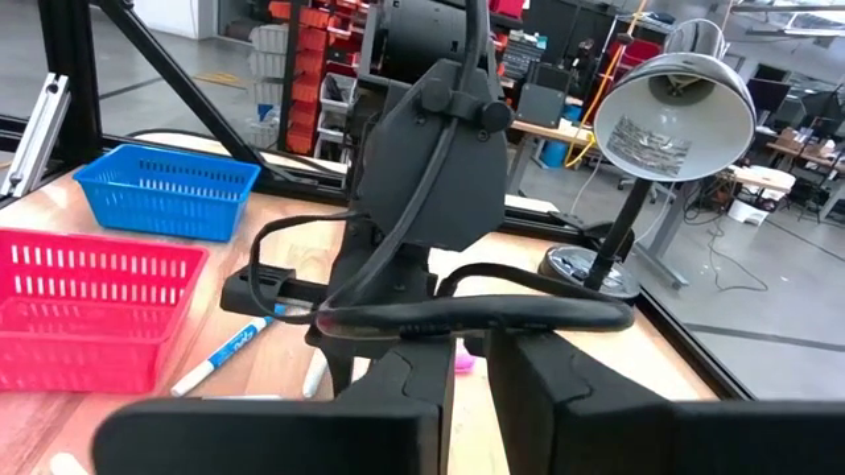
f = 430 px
[INFO] fingertip plane to the blue basket at [163, 191]: 309 millimeters
[INFO] forward distance from fingertips along the gripper's pointing direction to the red basket at [95, 290]: 199 millimeters
[INFO] the red basket at [95, 290] left or right of hand: left
